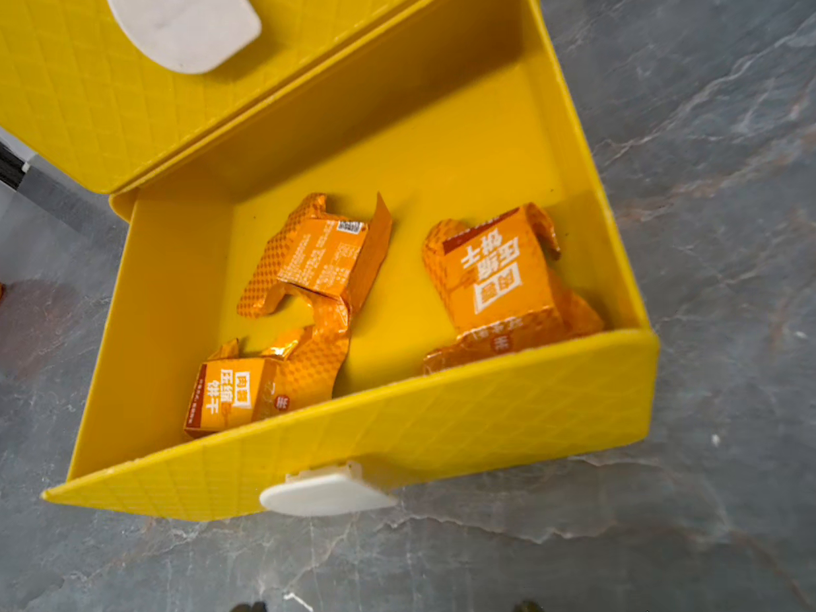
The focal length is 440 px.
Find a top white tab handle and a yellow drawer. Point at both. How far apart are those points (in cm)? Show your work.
Top white tab handle: at (189, 20), depth ≈ 12.9 cm
Yellow drawer: at (435, 119), depth ≈ 22.0 cm
Gap across the image ≈ 8.5 cm
Depth gap = 22.0 - 12.9 = 9.1 cm
Total distance = √(gap across the image² + depth gap²) = √(8.5² + 9.1²) = 12.5 cm
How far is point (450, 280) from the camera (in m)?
0.16
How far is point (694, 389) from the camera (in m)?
0.13
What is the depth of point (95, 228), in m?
0.40
